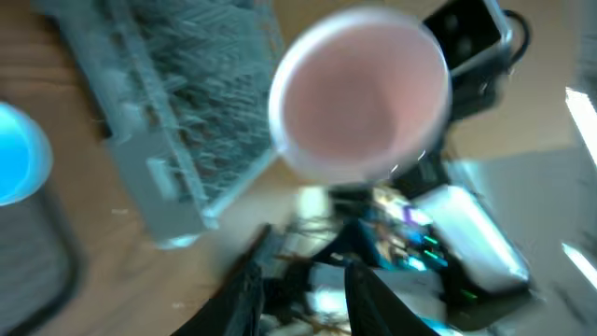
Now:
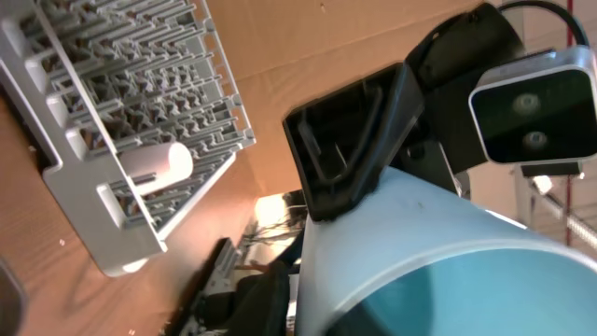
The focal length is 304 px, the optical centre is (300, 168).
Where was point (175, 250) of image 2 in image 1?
[222, 232]
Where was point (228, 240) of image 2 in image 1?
[270, 227]
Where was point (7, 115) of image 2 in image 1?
[81, 87]
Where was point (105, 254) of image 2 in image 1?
[160, 227]
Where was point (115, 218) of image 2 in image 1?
[169, 193]
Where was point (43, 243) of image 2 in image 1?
[105, 210]
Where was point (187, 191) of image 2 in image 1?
[238, 174]
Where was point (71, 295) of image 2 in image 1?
[126, 263]
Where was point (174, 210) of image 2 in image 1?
[225, 190]
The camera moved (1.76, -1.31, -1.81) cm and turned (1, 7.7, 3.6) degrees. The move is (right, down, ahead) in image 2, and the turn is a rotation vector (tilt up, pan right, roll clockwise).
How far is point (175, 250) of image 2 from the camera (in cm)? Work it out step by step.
Match in image 1: (222, 232)
Lens distortion: small
Corrected for the turn = (222, 232) rotated by (-1, -7.7, -3.6) degrees = (181, 247)
Disparity in x = 181 - 175 = 6 px, too small to triangulate
Depth by eye ~ 56.1 cm
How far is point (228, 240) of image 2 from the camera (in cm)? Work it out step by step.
Match in image 1: (270, 227)
Lens distortion: small
Corrected for the turn = (270, 227) rotated by (-1, -7.7, -3.6) degrees = (232, 237)
Disparity in x = 232 - 228 = 4 px, too small to triangulate
Depth by eye ~ 73.8 cm
